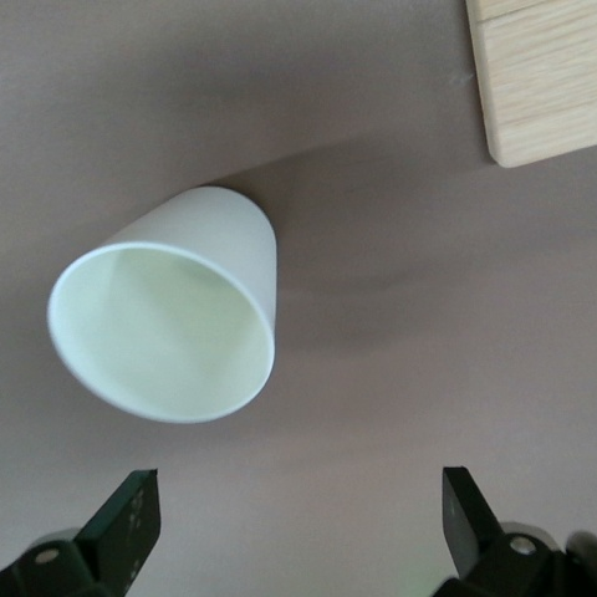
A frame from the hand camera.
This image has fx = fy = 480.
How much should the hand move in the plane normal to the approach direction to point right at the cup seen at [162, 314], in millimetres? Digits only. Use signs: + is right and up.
(-65, 47)
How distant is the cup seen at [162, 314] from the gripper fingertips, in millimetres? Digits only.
100
